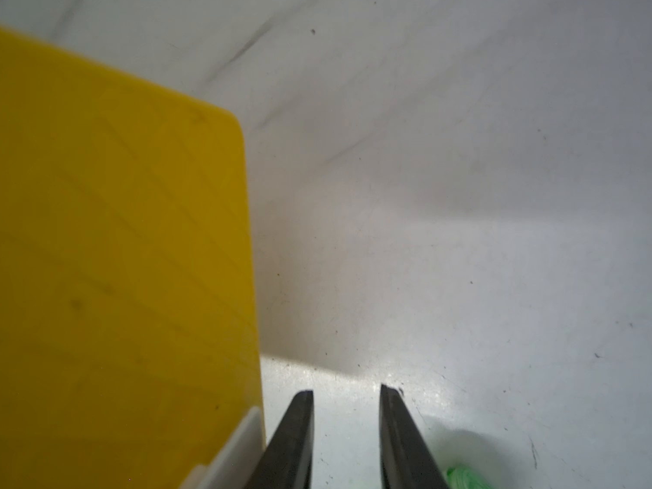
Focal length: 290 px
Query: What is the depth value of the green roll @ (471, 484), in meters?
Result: ~0.15 m
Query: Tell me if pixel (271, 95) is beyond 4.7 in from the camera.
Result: yep
